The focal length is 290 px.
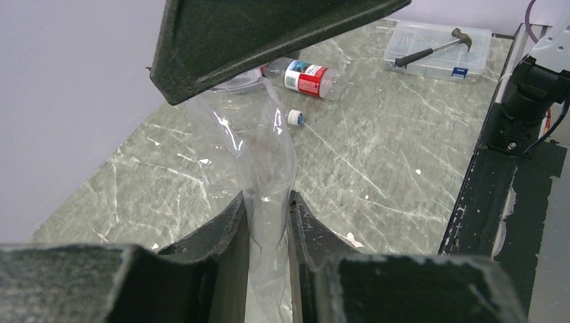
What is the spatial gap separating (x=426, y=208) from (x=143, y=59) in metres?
0.686

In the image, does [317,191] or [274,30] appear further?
[317,191]

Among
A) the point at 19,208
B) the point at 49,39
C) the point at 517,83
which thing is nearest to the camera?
the point at 517,83

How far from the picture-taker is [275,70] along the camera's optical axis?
0.704m

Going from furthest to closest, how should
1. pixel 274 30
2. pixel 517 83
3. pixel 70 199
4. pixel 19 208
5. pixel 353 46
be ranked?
1. pixel 353 46
2. pixel 70 199
3. pixel 19 208
4. pixel 517 83
5. pixel 274 30

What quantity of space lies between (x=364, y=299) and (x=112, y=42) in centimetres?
74.2

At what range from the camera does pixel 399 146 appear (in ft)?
1.845

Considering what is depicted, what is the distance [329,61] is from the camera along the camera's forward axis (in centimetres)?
73.3

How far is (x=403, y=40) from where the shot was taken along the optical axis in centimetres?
68.1

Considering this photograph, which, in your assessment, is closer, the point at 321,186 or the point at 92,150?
the point at 321,186

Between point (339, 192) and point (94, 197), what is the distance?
521 mm

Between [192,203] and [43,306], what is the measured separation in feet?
1.876

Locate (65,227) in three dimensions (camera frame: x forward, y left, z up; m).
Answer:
(0.595, 0.457, -0.137)

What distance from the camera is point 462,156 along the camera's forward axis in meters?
0.529

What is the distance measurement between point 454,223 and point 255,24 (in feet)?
1.617

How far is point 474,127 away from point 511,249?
0.236m

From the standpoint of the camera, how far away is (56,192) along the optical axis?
619mm

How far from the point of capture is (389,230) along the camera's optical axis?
479 mm

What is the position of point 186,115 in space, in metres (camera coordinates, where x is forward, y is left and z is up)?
(0.715, 0.243, 0.113)

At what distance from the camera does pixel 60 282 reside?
31 mm

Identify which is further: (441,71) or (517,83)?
(441,71)

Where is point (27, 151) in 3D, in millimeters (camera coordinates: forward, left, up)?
(554, 496, 19)

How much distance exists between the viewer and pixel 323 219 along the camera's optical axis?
0.510 meters
